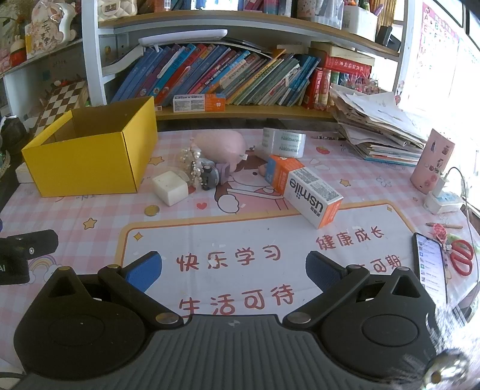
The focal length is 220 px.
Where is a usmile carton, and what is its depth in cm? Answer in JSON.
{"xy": [303, 187], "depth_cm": 33.2}
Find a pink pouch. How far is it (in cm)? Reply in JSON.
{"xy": [220, 145], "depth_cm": 39.3}
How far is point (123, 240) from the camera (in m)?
0.295
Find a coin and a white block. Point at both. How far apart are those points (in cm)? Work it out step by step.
Coin: at (151, 210), depth ~ 34.4 cm
White block: at (170, 187), depth ~ 34.7 cm
Difference in the image plane ~ 4.9 cm
Depth difference = 34.7 - 34.4 = 0.3 cm
Total distance = sqrt(difference in the image plane**2 + depth difference**2) = sqrt(4.9**2 + 0.3**2) = 4.9 cm
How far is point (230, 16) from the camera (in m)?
0.438
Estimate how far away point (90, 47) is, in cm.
37.8
